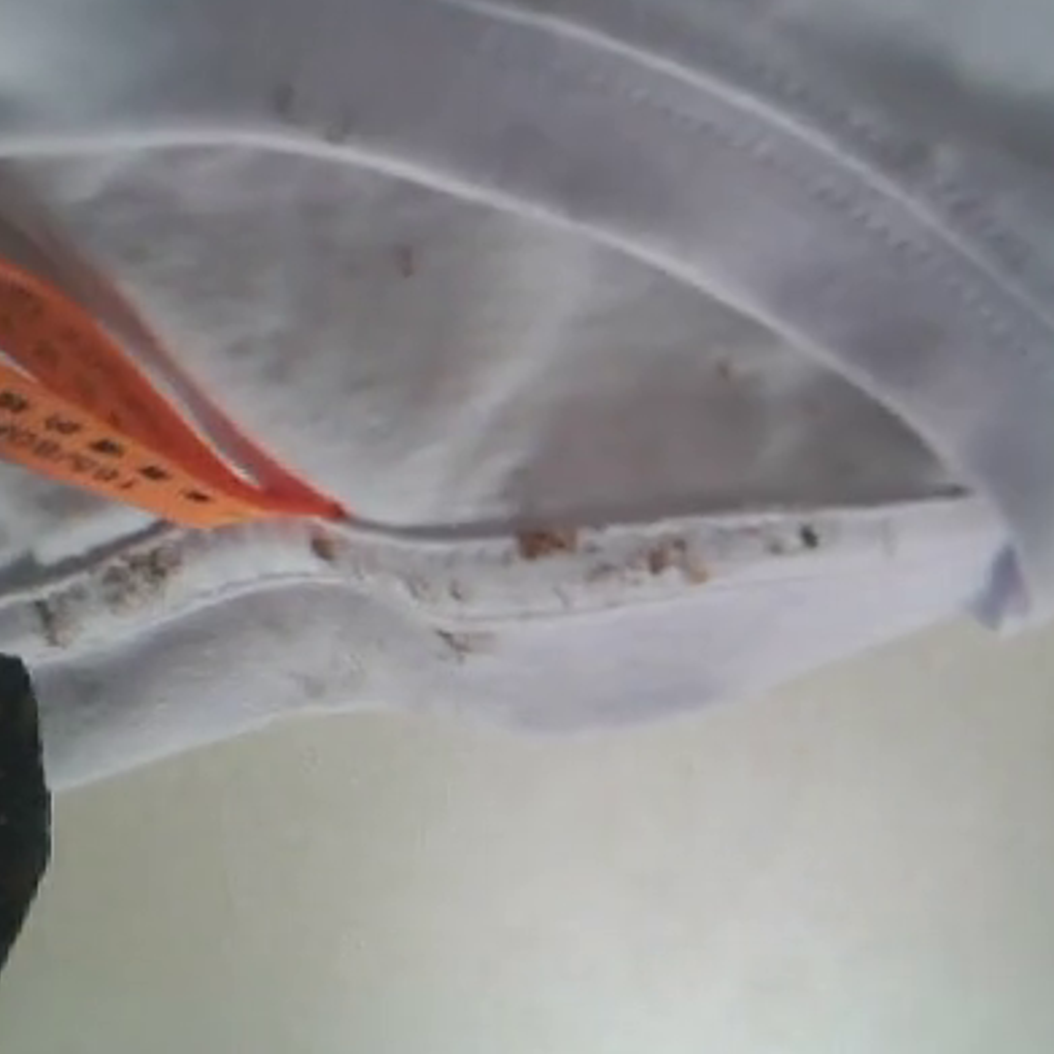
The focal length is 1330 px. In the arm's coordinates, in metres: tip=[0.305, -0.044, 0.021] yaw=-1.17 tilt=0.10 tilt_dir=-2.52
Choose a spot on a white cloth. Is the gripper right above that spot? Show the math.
White cloth: at (850, 206)
Spot straight below the gripper: (558, 669)
Gap right in the picture ~ 0.026 m
Gap up in the picture ~ 0.042 m
Picture right, in the arm's axes = (cos(yaw), sin(yaw)) = (cos(-1.17), sin(-1.17)) = (0.390, -0.921)
Picture up, in the arm's axes = (-sin(yaw), cos(yaw)) = (0.921, 0.390)
Move = gap right * picture right + gap up * picture up = 0.026 * (0.390, -0.921) + 0.042 * (0.921, 0.390) = (0.049, -0.008) m
Target = tip + move = (0.305, -0.044) + (0.049, -0.008) = (0.354, -0.052) m
Length of the move = sqrt(0.049**2 + (-0.008)**2) = 0.050 m
Lined up (within 0.02 m)? 0.050 >= 0.02, so no
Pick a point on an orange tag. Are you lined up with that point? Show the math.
Orange tag: at (76, 416)
Spot straight below the gripper: (558, 669)
Gap right in the picture ~ -0.044 m
Gap up in the picture ~ 0.025 m
Picture right, in the arm's axes = (cos(yaw), sin(yaw)) = (cos(-1.17), sin(-1.17)) = (0.390, -0.921)
Picture up, in the arm's axes = (-sin(yaw), cos(yaw)) = (0.921, 0.390)
Move = gap right * picture right + gap up * picture up = -0.044 * (0.390, -0.921) + 0.025 * (0.921, 0.390) = (0.006, 0.050) m
Target = tip + move = (0.305, -0.044) + (0.006, 0.050) = (0.311, 0.006) m
Length of the move = sqrt(0.006**2 + 0.050**2) = 0.050 m
Lined up (within 0.02 m)? 0.050 >= 0.02, so no
